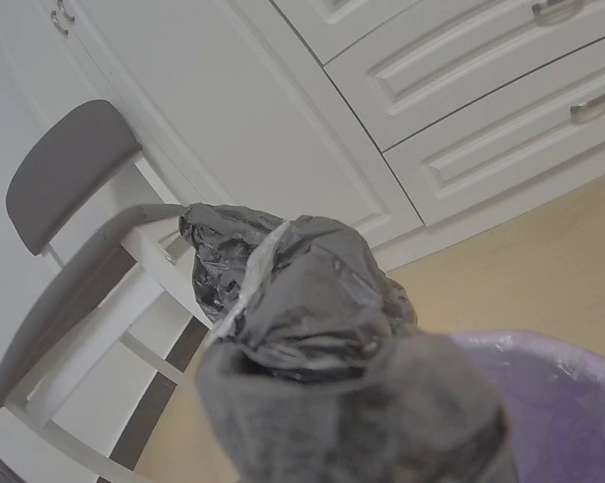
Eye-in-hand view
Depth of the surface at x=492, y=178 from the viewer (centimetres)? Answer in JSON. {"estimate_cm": 40.7}
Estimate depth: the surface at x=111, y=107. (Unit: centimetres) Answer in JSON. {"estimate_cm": 51.8}
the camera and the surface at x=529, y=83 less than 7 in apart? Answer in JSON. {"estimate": false}
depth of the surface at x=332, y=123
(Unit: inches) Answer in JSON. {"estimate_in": 17.6}
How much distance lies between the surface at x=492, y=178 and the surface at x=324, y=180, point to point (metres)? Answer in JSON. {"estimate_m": 0.324}
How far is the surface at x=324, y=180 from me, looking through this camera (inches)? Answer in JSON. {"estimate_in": 20.4}
